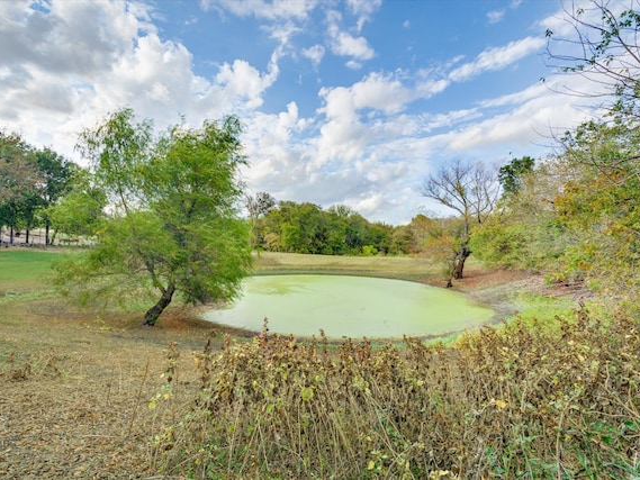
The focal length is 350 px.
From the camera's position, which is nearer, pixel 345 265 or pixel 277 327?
pixel 277 327

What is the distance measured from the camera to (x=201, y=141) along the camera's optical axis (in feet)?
39.8

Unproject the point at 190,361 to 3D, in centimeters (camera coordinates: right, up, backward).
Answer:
(-234, -220, -633)

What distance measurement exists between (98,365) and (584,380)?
6007mm

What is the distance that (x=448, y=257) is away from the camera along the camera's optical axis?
2464 centimetres

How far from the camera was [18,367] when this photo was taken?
4683 millimetres

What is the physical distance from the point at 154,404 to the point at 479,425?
215 centimetres

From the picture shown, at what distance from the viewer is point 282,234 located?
50.1 metres

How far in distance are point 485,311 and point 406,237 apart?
123 ft

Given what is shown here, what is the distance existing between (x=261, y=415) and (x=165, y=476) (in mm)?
660

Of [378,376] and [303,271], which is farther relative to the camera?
[303,271]

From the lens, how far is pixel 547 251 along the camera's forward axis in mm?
15107

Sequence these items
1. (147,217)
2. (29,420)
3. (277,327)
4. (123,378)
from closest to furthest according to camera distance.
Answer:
(29,420) → (123,378) → (147,217) → (277,327)

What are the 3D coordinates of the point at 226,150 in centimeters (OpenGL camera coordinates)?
(-330, 319, -1238)

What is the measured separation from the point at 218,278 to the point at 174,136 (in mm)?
5017

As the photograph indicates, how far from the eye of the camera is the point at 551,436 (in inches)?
88.3

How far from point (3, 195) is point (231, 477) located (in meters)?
11.3

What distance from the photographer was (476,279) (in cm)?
2456

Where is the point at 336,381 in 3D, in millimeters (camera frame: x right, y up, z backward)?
(128, -1066, -2629)

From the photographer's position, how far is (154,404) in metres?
2.24

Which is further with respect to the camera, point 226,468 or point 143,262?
point 143,262

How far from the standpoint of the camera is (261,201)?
5877 centimetres

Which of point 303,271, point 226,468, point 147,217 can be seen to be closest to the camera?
point 226,468
